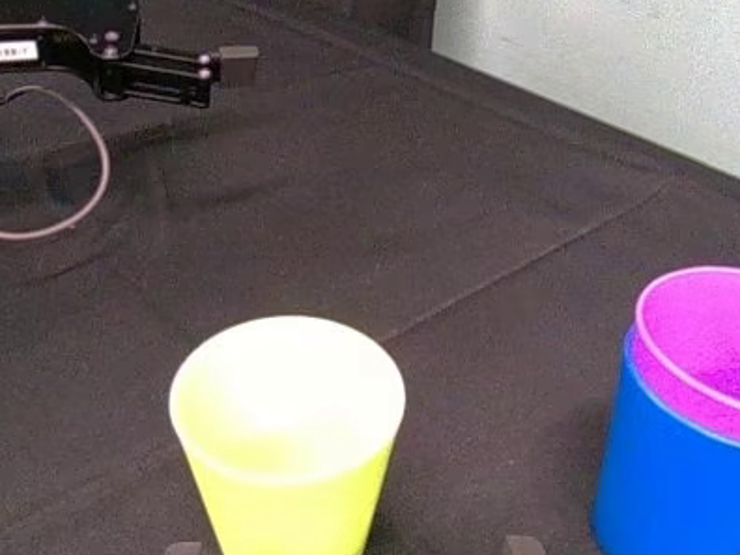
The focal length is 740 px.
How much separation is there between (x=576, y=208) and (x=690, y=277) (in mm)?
219

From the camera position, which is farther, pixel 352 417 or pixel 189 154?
pixel 189 154

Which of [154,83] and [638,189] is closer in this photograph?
[154,83]

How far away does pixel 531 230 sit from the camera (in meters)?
0.42

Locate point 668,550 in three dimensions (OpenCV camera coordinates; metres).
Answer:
(0.092, 0.085, 0.230)

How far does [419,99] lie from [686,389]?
0.41 metres

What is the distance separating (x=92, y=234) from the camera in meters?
0.41

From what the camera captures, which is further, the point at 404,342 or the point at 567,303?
the point at 567,303

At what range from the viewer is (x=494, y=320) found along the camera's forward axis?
358mm

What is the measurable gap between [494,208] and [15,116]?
1.146 feet

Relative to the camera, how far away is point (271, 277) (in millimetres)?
379

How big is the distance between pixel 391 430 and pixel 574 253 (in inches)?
9.83

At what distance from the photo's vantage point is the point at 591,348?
34.5cm

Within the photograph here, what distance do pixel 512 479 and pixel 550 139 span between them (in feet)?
0.98

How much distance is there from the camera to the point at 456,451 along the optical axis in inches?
11.45

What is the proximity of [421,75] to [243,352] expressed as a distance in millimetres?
433

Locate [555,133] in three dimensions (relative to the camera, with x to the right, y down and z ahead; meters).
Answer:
(0.126, -0.098, 0.525)

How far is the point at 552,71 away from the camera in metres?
0.90

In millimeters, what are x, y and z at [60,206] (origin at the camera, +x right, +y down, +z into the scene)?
(-184, -42, 426)

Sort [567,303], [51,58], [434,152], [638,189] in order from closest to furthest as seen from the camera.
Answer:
[51,58], [567,303], [638,189], [434,152]

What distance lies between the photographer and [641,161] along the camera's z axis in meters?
0.49

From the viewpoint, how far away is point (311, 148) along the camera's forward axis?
1.636ft

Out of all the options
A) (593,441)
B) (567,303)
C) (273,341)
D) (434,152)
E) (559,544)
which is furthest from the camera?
(434,152)
